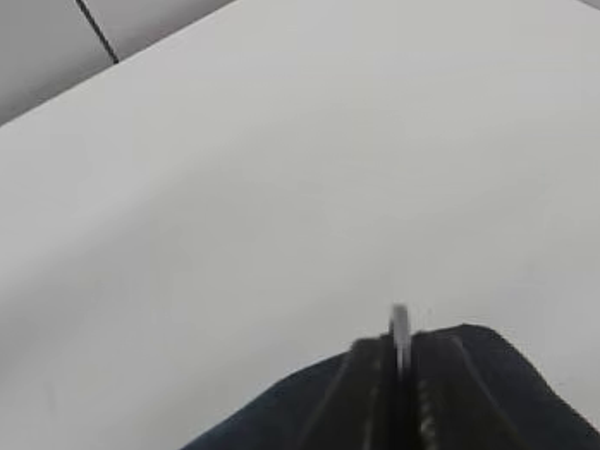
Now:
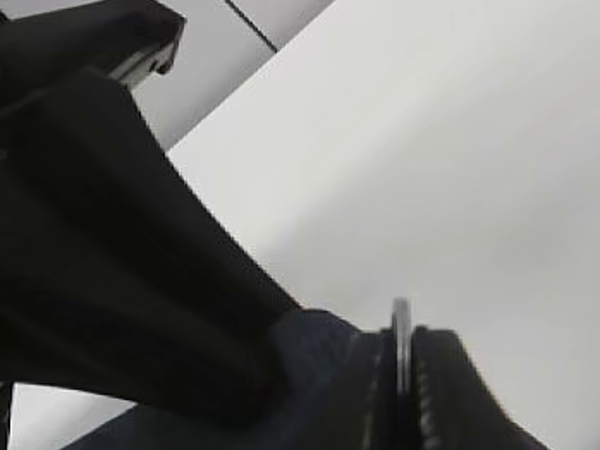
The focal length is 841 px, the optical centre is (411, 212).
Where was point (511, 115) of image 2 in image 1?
[412, 179]
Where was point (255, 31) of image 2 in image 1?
[96, 44]
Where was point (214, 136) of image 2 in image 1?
[36, 147]
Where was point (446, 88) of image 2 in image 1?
[335, 141]
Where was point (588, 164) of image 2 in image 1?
[498, 235]
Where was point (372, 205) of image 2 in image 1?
[258, 246]
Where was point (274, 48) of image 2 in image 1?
[112, 65]
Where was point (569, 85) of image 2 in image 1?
[470, 159]
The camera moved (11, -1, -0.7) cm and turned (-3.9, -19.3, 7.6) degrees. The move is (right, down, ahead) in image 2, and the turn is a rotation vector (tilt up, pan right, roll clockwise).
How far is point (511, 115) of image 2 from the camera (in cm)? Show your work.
Same point in image 1: (412, 179)
Lens distortion: small
Corrected for the turn = (412, 179) rotated by (3.9, 19.3, -7.6) degrees = (698, 98)
Disparity in x = 698 - 511 = 187 px
Pixels from centre = 698 - 411 = 287 px
Depth = (focal length * move right - pixels from centre * move ahead) / disparity = (841 * 11 - 287 * (-0.7)) / 187 = (9251 - (-200.9)) / 187 = 9451.9 / 187 = 50.5 cm
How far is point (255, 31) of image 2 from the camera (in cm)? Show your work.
Same point in image 1: (96, 44)
Lens distortion: small
Corrected for the turn = (96, 44) rotated by (3.9, 19.3, -7.6) degrees = (368, 20)
Disparity in x = 368 - 255 = 113 px
Pixels from centre = 368 - 411 = -43 px
Depth = (focal length * move right - pixels from centre * move ahead) / disparity = (841 * 11 - (-43) * (-0.7)) / 113 = (9251 - 30.1) / 113 = 9220.9 / 113 = 81.6 cm
